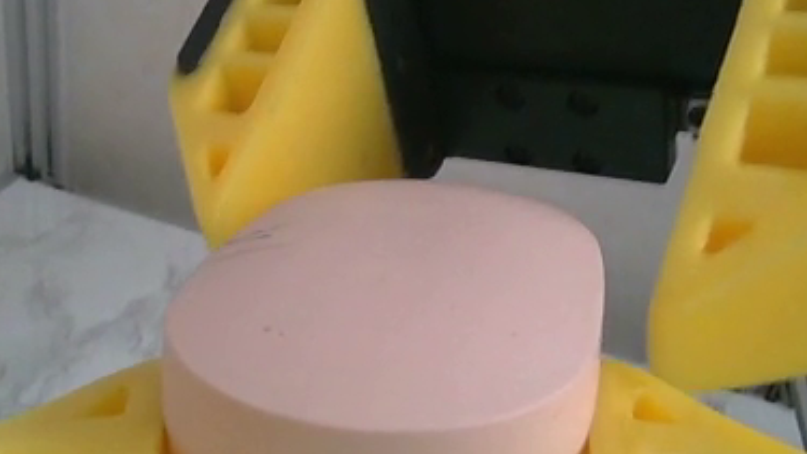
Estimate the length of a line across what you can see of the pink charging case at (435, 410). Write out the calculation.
Actual span ≈ 3.5 cm
Opposite edges: (164, 410), (592, 410)
Span in pixels = 592 - 164 = 428 px
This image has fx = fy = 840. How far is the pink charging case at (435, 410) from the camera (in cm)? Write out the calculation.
Distance from the camera = focal length · actual span / span in pixels = 840 · 3.5 / 428 = 6.9 cm
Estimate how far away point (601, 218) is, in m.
0.72
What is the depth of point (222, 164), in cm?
13.5
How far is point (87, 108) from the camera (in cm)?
81.7
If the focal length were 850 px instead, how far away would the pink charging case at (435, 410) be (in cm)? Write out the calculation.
Distance from the camera = focal length · actual span / span in pixels = 850 · 3.5 / 428 = 7.0 cm
